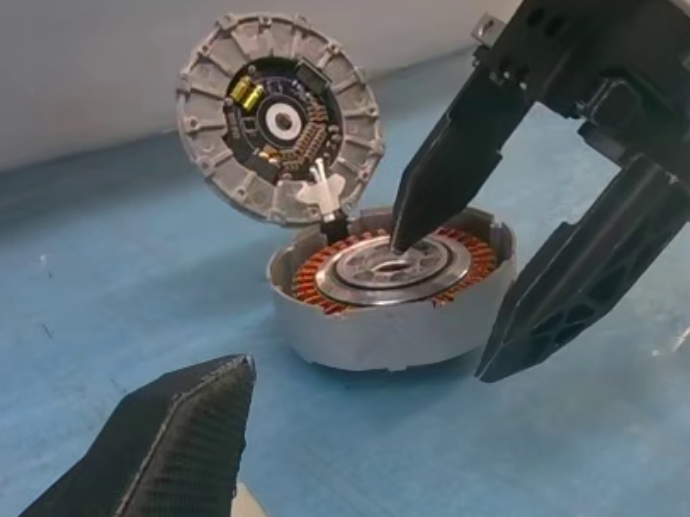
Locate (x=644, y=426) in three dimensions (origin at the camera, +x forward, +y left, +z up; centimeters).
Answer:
(20.1, -9.6, -5.4)

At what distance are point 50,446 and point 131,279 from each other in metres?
0.125

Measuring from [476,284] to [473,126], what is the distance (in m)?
0.054

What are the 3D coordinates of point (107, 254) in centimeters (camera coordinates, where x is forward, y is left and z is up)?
(38.3, 13.0, 0.1)

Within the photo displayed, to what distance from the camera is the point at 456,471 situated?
0.639ft

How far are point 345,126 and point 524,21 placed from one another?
109 mm

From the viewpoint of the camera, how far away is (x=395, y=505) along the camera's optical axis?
0.613ft

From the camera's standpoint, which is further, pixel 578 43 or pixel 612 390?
pixel 612 390

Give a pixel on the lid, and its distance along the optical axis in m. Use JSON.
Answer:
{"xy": [279, 114], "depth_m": 0.282}

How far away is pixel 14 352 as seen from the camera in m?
0.301

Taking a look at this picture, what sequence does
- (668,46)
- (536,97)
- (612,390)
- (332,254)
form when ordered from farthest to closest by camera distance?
(332,254) > (612,390) > (536,97) > (668,46)

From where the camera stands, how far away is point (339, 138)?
0.289m

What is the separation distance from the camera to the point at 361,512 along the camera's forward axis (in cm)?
18.7

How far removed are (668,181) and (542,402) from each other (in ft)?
0.298

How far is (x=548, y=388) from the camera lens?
22.2cm

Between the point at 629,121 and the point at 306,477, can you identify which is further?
the point at 306,477

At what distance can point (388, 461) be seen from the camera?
0.202 metres

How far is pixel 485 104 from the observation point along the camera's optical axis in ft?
0.728
